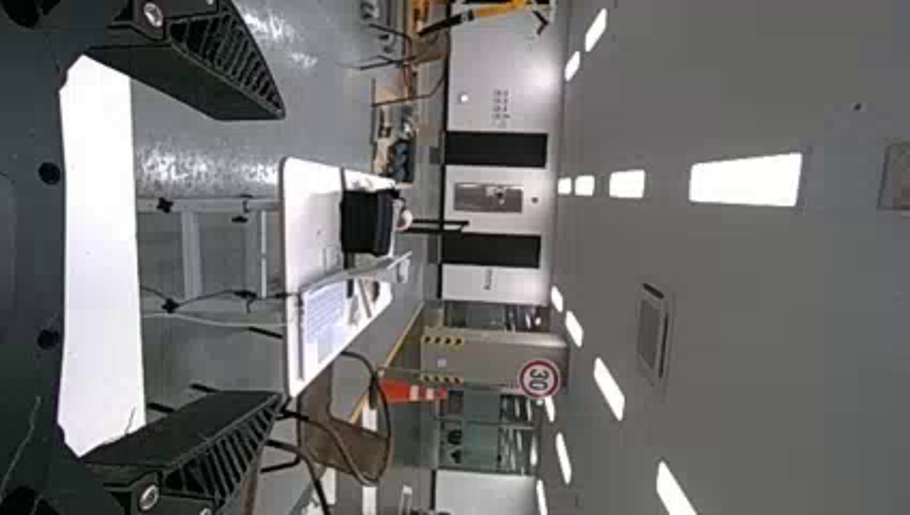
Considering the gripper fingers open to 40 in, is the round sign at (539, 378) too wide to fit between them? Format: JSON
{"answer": false}
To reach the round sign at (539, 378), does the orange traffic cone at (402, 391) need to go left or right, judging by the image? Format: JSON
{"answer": "right"}
